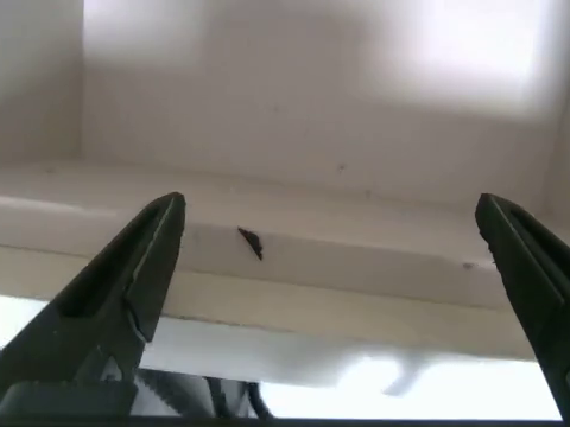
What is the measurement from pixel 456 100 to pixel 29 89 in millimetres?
266

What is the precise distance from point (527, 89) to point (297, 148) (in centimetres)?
16.5

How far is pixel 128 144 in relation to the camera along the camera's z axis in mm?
280

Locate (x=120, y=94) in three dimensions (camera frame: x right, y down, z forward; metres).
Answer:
(-0.112, -0.082, 0.272)

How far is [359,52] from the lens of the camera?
26.0cm

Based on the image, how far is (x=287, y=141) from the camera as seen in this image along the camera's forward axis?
27.5cm

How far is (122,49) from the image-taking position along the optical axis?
264 millimetres

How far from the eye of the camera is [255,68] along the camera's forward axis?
0.264 m

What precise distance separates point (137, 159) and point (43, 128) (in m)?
0.060

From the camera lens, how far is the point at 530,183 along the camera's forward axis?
27.1 cm

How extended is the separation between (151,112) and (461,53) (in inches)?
8.51

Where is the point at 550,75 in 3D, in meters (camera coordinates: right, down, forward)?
(0.182, -0.095, 0.255)

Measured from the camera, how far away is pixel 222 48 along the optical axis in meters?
0.262

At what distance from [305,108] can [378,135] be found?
0.055 meters

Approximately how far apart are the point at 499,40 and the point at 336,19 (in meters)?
0.111

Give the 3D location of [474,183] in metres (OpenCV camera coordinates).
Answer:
(0.138, -0.022, 0.275)

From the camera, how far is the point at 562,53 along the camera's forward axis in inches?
9.84

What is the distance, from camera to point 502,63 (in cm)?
25.7
